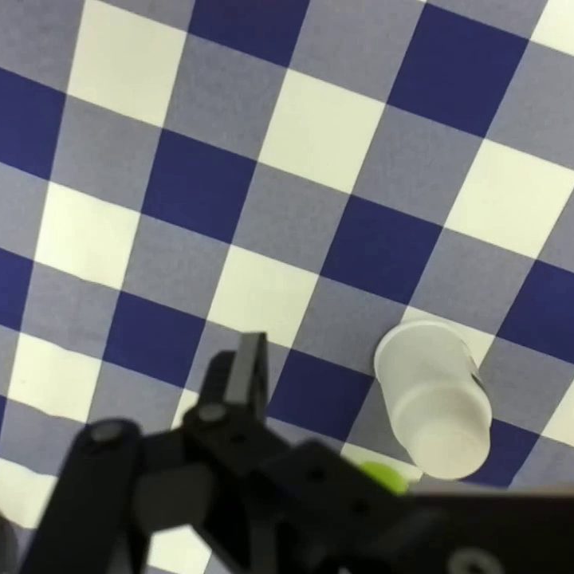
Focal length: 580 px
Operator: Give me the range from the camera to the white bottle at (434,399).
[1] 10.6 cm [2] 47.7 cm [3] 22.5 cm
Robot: 3
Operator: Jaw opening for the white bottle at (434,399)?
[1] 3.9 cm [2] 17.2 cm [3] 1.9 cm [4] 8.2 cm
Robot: 1
